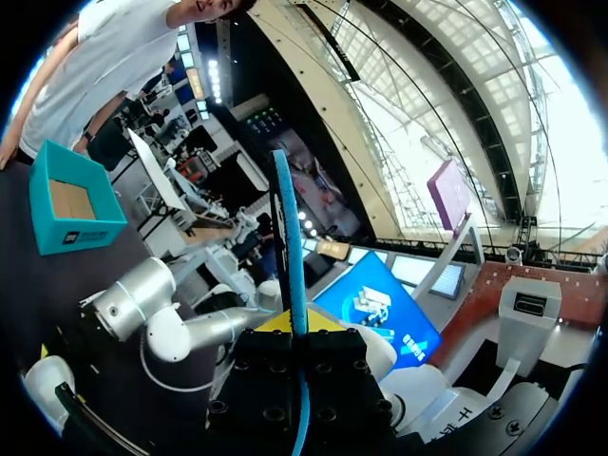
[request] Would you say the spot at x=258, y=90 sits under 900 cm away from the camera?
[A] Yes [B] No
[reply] A
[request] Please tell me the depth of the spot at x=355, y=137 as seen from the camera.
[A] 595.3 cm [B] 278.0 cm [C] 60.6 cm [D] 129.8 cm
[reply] A
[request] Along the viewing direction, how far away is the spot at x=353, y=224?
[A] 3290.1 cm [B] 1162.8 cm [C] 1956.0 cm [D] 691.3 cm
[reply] D
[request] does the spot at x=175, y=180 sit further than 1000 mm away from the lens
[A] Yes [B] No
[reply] A
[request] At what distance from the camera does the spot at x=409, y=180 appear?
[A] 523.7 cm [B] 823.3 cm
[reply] A
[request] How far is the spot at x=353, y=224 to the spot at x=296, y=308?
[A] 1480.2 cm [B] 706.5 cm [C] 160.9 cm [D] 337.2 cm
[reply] B
